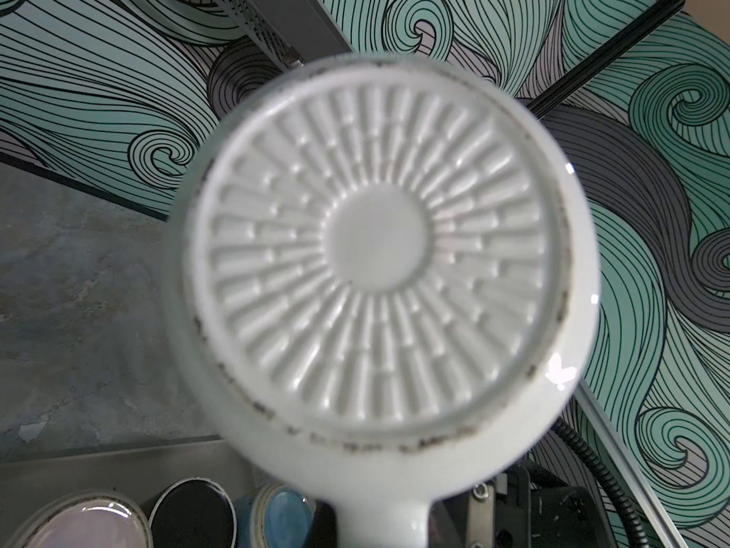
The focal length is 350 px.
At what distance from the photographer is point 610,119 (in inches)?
26.13

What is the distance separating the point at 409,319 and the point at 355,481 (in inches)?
1.14

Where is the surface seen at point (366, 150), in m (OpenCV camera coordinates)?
(0.000, -0.024, 0.075)

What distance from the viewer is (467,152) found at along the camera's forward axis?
73mm

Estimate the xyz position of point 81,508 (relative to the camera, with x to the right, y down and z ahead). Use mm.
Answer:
(-183, 142, 233)

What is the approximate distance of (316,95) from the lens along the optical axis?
74 mm

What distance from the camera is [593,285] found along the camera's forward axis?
6.8 cm

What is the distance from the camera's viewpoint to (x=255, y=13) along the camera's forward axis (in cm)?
33.0

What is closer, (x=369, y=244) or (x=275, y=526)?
(x=369, y=244)

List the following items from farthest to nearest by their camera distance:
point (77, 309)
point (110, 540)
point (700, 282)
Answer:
1. point (700, 282)
2. point (77, 309)
3. point (110, 540)

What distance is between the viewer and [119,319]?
45.5 cm

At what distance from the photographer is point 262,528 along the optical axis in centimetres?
8.2

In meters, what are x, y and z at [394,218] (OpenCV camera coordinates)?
(0.006, -0.011, 0.075)

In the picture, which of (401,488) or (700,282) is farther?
(700,282)

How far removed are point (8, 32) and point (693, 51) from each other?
1.004 metres

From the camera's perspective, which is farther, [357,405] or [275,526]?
[275,526]

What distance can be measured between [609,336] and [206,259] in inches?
28.74

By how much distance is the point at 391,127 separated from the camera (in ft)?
0.245

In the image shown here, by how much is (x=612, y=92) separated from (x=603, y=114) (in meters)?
0.043

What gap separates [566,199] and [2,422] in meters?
0.456

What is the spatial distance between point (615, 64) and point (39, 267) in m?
0.970

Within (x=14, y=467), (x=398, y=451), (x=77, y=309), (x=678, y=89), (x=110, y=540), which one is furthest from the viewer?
(x=678, y=89)

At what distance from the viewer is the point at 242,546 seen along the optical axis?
0.233ft
